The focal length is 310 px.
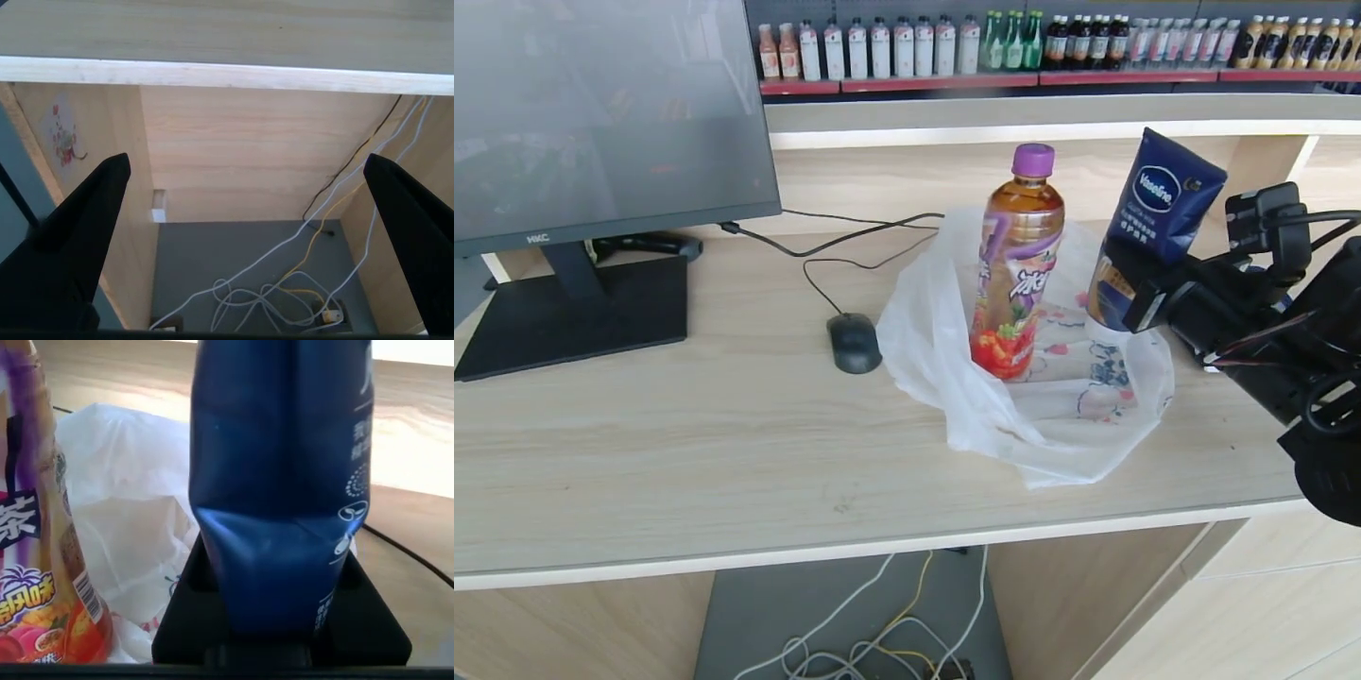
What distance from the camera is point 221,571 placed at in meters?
0.060

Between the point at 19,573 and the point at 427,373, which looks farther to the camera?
the point at 427,373

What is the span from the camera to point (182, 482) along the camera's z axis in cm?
27.9

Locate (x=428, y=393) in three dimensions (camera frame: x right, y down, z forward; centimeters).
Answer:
(22.1, -12.8, 33.4)

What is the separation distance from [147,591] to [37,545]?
12.1cm

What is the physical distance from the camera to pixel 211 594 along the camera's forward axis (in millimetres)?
78

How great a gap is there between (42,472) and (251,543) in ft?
0.337

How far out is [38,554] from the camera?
0.134m

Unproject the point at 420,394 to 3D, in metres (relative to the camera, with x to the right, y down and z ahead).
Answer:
(0.214, -0.128, 0.337)

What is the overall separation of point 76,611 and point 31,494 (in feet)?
0.241

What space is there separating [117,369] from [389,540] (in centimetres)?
40.6

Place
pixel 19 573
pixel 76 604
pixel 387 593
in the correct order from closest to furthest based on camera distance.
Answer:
pixel 19 573
pixel 76 604
pixel 387 593

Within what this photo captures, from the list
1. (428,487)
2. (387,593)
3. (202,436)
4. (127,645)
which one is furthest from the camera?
(428,487)

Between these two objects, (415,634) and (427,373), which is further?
(427,373)

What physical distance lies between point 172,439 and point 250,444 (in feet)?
0.756

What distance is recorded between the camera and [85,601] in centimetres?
17.1

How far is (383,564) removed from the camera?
28.4 centimetres

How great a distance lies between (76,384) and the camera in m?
0.470

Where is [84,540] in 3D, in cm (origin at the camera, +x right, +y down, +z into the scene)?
(-11.3, 2.5, 25.4)

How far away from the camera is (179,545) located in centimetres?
27.4

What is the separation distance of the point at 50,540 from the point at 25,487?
1.17 inches

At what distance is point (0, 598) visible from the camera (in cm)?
13.6

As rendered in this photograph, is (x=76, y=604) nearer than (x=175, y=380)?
Yes
